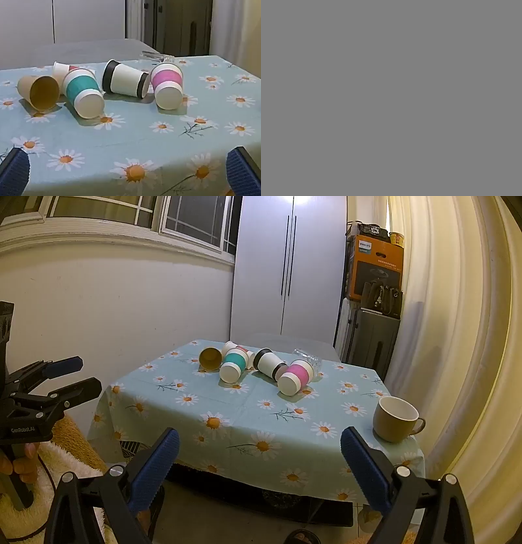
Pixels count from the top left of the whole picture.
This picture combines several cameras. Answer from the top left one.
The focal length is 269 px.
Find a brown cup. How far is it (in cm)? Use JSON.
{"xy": [38, 92], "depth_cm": 50.8}
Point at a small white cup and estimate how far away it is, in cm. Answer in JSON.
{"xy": [61, 70], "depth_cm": 55.0}
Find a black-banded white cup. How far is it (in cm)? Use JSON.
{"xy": [125, 79], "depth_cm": 55.3}
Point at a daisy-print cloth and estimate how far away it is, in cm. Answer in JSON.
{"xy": [128, 135], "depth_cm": 43.8}
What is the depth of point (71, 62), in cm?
93.3
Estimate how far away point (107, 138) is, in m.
0.431
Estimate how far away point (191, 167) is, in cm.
37.2
